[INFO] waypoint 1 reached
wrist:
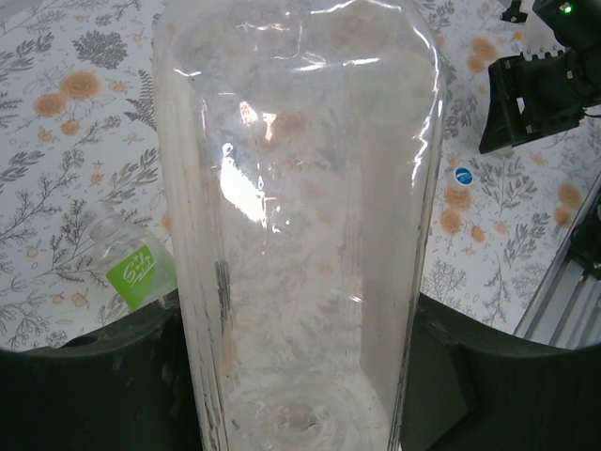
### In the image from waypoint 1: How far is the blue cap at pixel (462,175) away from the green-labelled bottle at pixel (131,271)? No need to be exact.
40 cm.

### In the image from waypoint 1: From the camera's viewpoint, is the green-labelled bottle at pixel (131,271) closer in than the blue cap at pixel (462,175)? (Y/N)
Y.

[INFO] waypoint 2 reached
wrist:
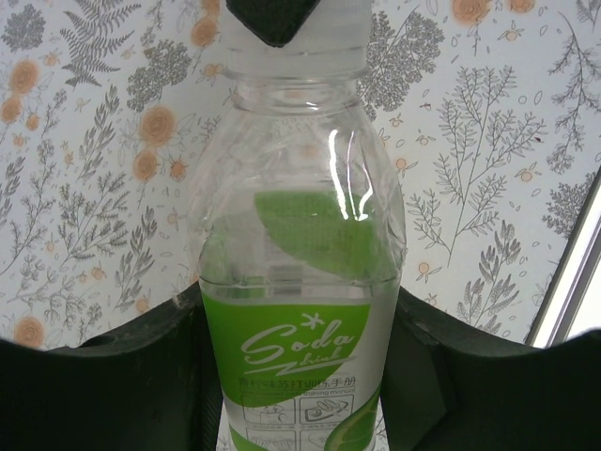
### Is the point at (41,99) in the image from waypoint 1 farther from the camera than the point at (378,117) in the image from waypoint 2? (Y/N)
Y.

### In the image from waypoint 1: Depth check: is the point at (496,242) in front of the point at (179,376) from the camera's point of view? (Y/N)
N.

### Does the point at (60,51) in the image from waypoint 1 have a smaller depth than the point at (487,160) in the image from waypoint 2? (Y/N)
N.

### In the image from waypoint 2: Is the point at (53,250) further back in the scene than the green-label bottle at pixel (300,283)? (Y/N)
Y.

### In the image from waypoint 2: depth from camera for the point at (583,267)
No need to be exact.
27 cm.

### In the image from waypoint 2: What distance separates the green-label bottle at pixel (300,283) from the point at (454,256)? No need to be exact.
25 cm.

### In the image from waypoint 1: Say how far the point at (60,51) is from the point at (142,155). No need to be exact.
17 cm.

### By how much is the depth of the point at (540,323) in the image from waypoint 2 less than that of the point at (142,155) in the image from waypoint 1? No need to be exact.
14 cm.

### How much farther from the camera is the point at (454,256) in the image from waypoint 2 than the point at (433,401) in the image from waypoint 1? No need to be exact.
22 cm.

